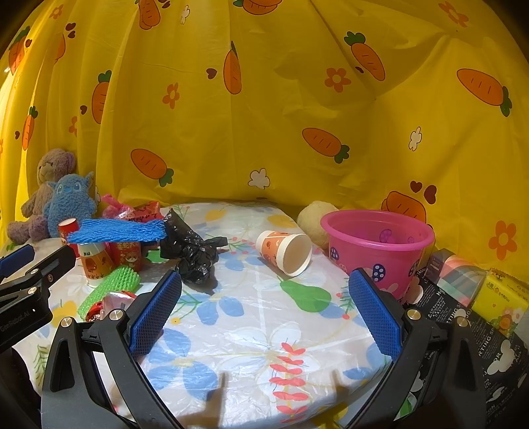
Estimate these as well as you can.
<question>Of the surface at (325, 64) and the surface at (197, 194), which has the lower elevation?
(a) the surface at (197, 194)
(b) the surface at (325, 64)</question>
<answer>a</answer>
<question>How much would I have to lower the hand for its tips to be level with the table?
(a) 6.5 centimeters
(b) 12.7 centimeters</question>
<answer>b</answer>
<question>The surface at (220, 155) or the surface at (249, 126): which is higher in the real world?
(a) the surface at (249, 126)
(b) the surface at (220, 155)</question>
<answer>a</answer>
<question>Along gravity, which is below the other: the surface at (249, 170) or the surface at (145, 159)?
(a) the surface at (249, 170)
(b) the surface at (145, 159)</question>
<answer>a</answer>
